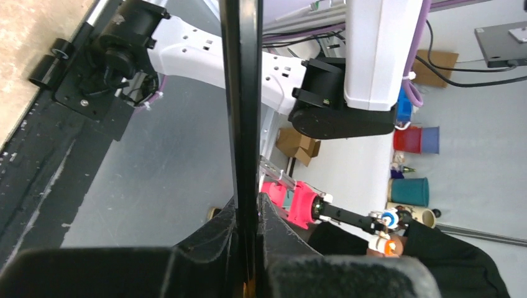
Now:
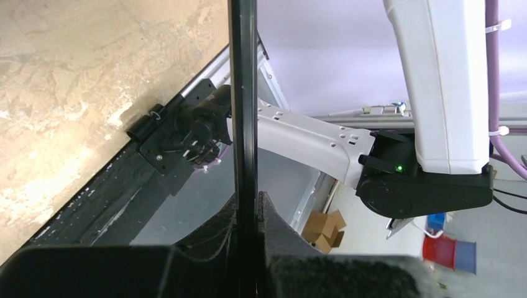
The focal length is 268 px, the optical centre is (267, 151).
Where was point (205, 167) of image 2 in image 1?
[146, 103]
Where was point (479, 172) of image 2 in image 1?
moved
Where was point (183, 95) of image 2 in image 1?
[89, 23]
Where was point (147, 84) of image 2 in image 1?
[33, 14]
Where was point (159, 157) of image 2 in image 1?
[84, 102]
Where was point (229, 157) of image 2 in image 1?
[172, 87]
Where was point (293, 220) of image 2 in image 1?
[261, 139]
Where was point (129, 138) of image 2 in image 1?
[37, 87]
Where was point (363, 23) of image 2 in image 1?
out of view
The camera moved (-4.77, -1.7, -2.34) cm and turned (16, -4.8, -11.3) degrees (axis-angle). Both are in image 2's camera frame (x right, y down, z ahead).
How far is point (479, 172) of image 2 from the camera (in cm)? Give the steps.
In image 1: it moved, so can't triangulate
Depth by eye ≈ 24.4 cm
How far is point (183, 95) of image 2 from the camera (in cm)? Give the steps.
In image 1: (89, 23)
Lens distortion: small
Without the rotation = (89, 23) rotated by (-16, 4.8, 11.3) degrees = (152, 84)
Shift in x = 152 - 183 = -31 px
Pixels from centre = 152 - 267 = -115 px
Depth = (focal length · move right - pixels from centre · move ahead) / shift = (268 · (-4.77) - (-115) · (-2.34)) / (-31) = (-1278.36 - 269.1) / (-31) = -1547.46 / (-31) = 49.9 cm
